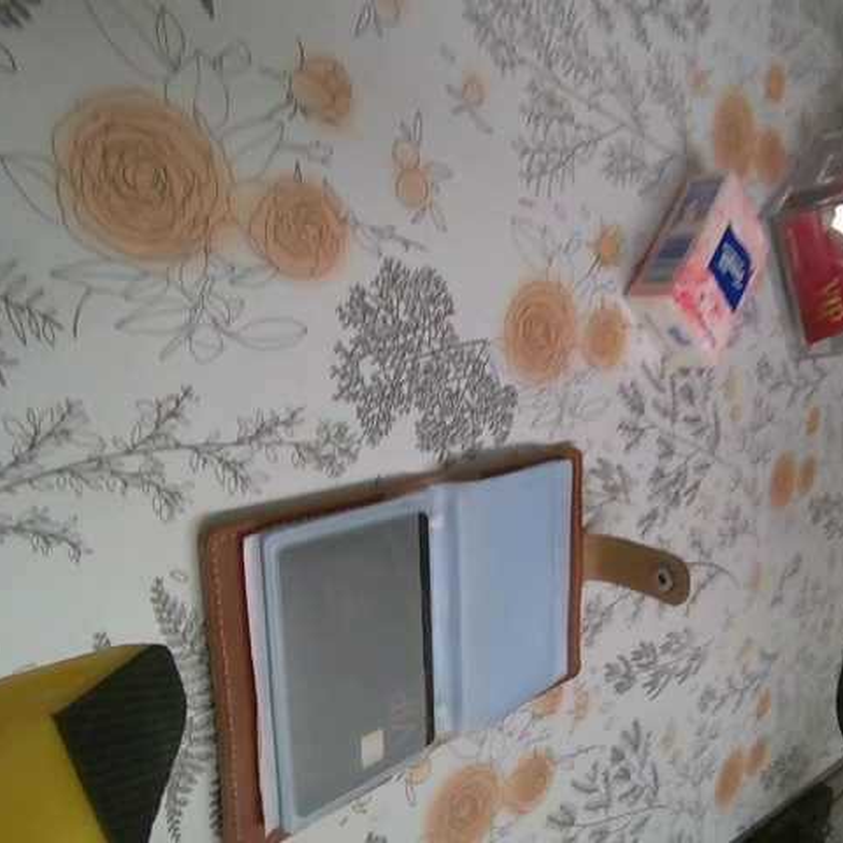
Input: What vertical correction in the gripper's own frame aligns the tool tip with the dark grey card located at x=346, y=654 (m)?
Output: Down 0.084 meters
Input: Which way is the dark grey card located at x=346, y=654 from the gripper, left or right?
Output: Left
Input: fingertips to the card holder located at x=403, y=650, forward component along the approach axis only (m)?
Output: Roughly 0.101 meters
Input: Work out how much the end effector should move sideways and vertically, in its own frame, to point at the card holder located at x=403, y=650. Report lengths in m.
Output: Left 0.033 meters, down 0.095 meters
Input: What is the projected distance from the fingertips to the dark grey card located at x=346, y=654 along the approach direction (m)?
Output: Roughly 0.089 meters
